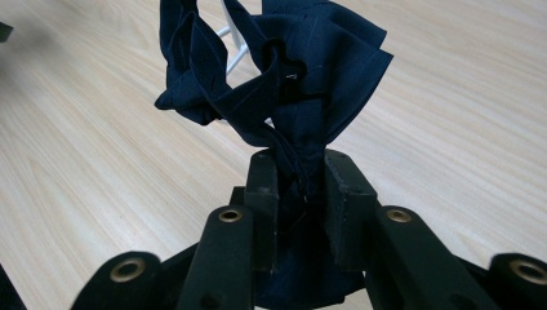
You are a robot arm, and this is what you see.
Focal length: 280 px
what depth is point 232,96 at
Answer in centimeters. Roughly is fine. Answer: 8 cm.
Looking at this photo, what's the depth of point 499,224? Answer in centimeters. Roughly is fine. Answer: 20 cm.
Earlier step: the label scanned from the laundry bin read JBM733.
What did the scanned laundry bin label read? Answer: The laundry bin label read JBM733.
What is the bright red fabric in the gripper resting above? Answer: The fabric is dark navy, not red; it's above a light wood-grain surface.
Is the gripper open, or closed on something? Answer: Closed on something.
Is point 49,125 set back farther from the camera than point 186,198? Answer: Yes.
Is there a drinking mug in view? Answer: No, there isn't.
